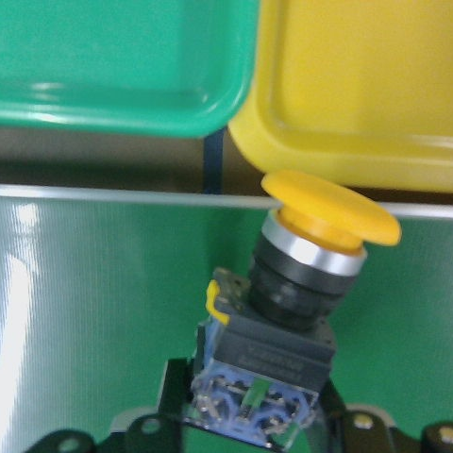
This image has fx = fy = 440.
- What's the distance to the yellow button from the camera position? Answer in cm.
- approx. 12.0 cm
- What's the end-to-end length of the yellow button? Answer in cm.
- approx. 4.0 cm
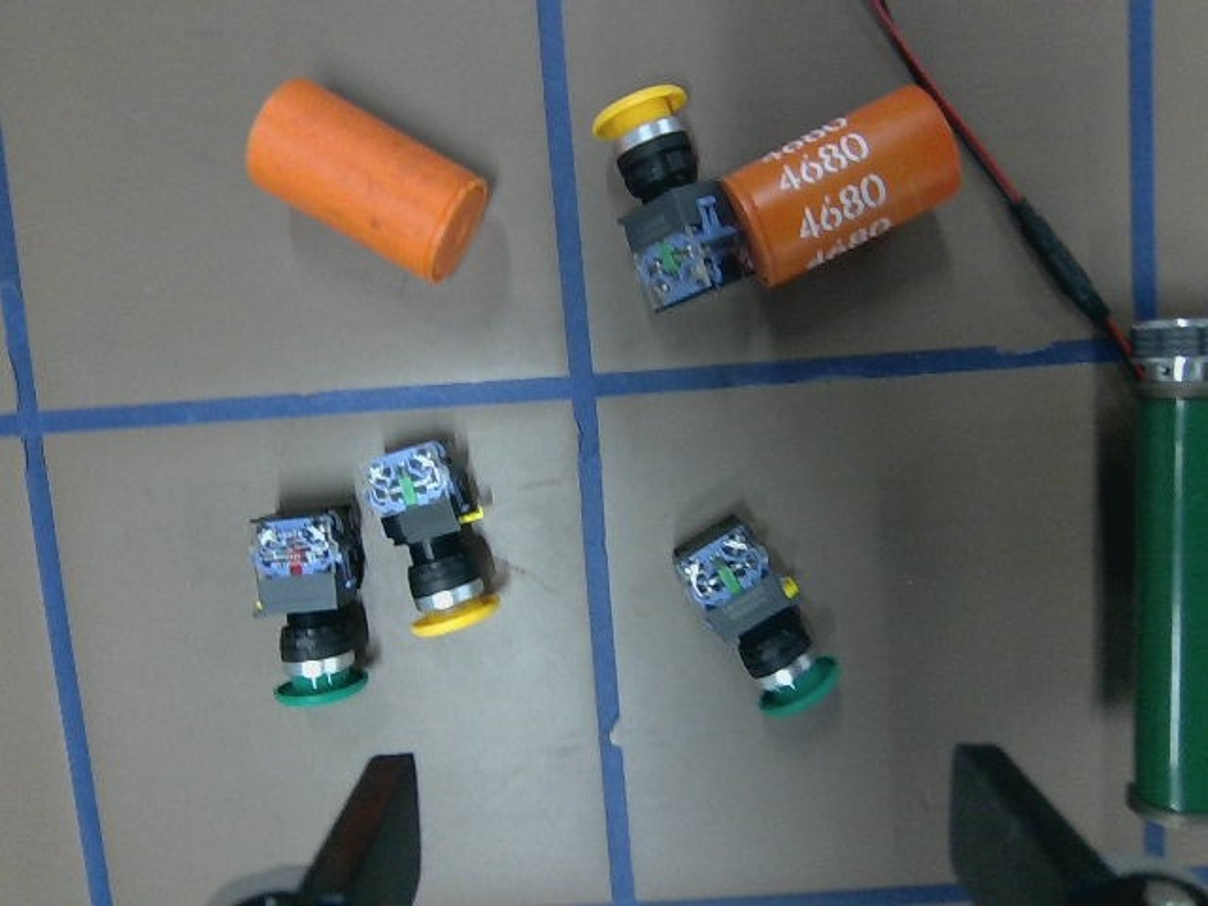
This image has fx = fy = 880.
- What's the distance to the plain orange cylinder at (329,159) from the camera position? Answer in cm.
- approx. 32.3 cm
